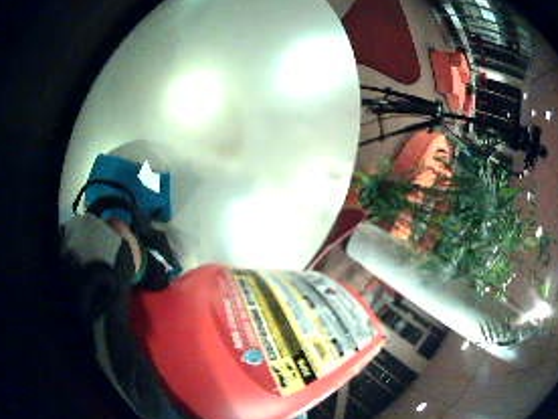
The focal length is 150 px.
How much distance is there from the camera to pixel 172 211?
240 mm

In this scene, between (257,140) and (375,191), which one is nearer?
(257,140)

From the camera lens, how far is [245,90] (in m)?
0.195

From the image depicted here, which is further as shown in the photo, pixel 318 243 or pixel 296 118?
pixel 318 243

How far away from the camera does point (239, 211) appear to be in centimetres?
28.0

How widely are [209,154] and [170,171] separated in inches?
2.69

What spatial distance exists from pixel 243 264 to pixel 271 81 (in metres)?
0.357

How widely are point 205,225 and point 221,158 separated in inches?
4.83

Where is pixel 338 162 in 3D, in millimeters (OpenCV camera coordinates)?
(125, -100, 302)

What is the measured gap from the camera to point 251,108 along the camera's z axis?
0.211 m

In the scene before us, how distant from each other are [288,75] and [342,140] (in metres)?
0.165

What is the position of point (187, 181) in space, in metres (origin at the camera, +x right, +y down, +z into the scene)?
(-0.150, -0.045, 0.229)

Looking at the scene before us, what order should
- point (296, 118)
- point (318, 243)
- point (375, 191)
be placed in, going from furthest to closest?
point (375, 191) → point (318, 243) → point (296, 118)

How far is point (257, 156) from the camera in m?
0.249

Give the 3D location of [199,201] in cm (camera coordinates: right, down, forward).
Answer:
(-13.7, -1.4, 24.9)

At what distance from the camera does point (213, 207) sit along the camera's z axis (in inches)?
10.30

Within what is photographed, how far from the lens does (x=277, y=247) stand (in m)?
0.345

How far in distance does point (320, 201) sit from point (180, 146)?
0.933 feet

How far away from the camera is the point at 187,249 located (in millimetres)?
276

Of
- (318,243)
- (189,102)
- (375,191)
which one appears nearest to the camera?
(189,102)

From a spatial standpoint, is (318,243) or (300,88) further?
(318,243)

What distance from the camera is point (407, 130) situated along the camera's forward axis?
0.398m

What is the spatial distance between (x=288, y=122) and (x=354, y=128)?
151 mm
